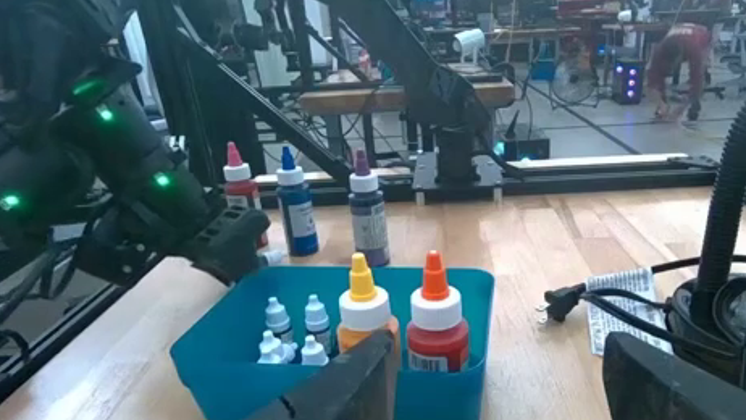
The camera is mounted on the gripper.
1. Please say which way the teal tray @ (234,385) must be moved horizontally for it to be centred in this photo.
Right
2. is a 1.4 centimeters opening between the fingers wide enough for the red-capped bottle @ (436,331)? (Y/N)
N
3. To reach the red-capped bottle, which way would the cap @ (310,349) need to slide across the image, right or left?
Right
